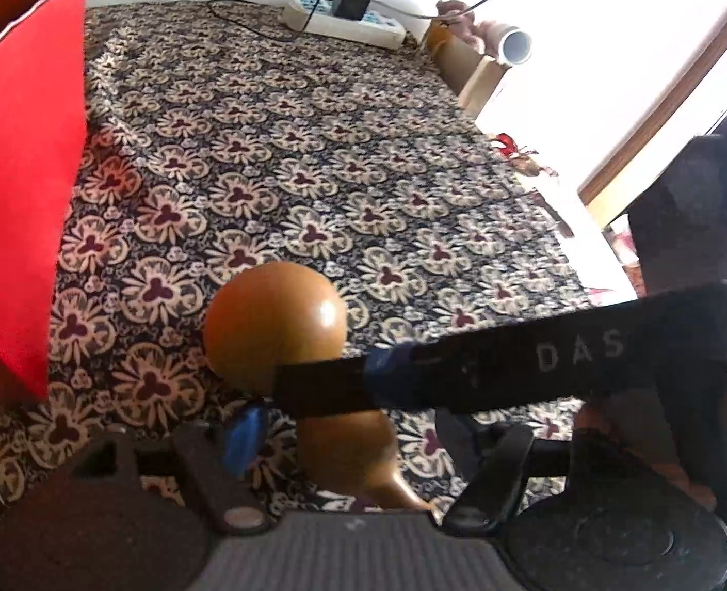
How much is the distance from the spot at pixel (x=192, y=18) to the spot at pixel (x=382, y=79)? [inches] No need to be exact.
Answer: 10
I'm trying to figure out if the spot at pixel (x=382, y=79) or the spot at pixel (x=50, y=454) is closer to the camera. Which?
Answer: spot at pixel (x=50, y=454)
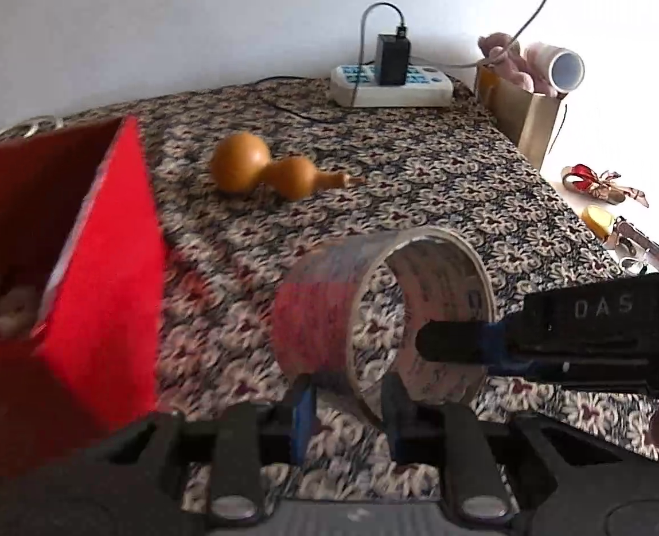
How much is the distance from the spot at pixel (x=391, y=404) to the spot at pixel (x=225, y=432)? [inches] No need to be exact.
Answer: 2
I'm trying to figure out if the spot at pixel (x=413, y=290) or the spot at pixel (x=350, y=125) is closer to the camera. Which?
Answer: spot at pixel (x=413, y=290)
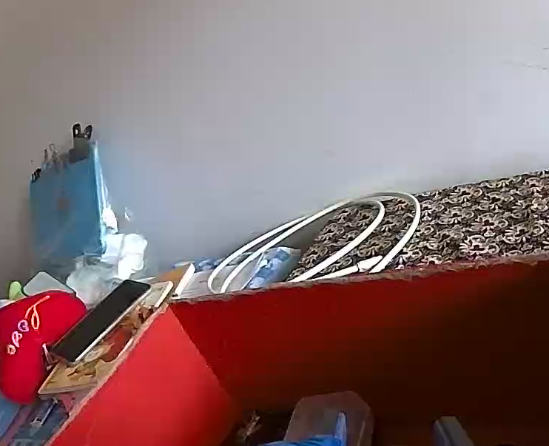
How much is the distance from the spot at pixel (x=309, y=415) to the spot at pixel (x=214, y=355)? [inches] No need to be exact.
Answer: 4
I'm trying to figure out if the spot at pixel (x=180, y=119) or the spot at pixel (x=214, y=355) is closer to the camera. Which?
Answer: spot at pixel (x=214, y=355)
